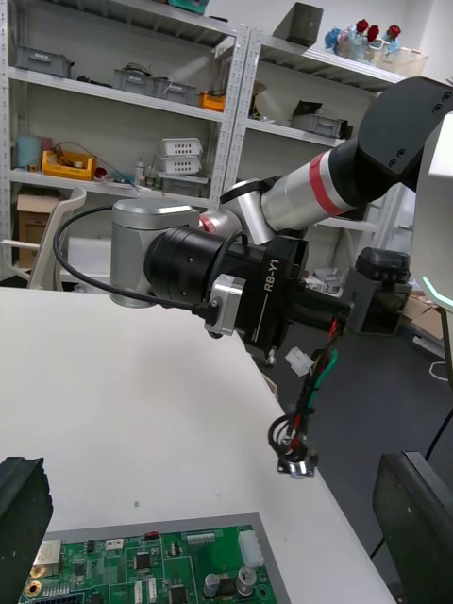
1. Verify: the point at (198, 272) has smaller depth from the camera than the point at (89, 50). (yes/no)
yes
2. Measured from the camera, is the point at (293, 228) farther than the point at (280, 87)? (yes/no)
no
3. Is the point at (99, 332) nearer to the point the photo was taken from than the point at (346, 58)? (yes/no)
yes
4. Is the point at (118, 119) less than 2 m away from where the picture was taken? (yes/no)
no
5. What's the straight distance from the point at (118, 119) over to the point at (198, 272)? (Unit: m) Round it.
3.0 m
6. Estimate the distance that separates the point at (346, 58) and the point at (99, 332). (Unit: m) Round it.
3.1 m
